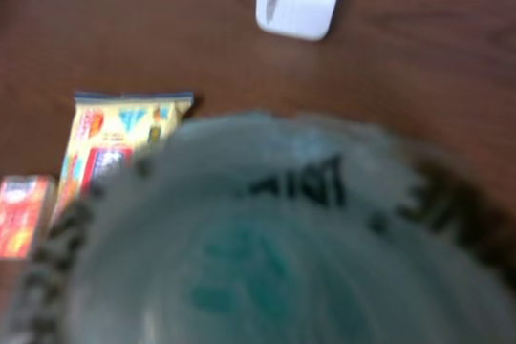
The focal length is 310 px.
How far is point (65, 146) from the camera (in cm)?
34.3
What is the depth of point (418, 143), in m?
0.324
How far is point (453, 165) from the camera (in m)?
0.314
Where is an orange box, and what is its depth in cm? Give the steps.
Pixel: (27, 194)
Endpoints: (7, 258), (33, 176)
Apparent size = sqrt((33 - 7)**2 + (258 - 176)**2) = 86 px
Real size ~ 7.8 cm
Depth = focal length * real size / apparent size = 310 * 7.8 / 86 = 28.1 cm
